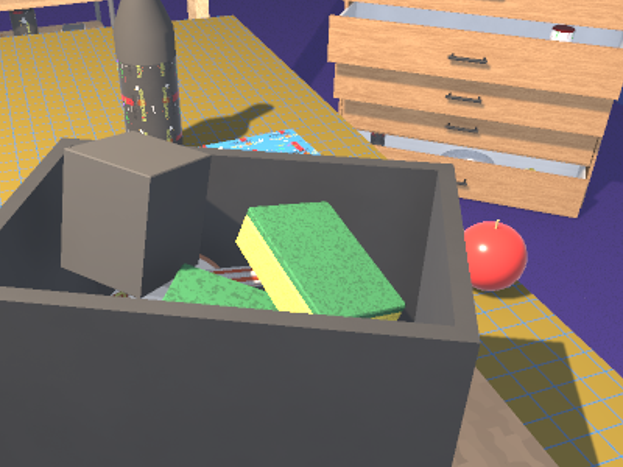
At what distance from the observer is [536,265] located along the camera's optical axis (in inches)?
83.86

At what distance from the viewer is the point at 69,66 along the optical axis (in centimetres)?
130.3

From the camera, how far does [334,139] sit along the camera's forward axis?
1.073m

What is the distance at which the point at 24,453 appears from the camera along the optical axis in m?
0.447

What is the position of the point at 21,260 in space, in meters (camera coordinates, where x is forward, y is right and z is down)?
(0.465, -0.194, 0.018)

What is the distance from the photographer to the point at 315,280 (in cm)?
44.4

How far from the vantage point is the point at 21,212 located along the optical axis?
18.16 inches

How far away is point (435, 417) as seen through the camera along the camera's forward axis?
393mm

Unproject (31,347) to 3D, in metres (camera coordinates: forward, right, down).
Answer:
(0.394, -0.159, 0.065)

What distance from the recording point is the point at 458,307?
1.264 feet

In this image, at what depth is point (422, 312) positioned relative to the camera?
0.538 m

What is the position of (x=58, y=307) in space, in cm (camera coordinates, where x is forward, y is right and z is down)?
(37.5, -13.7, 4.0)
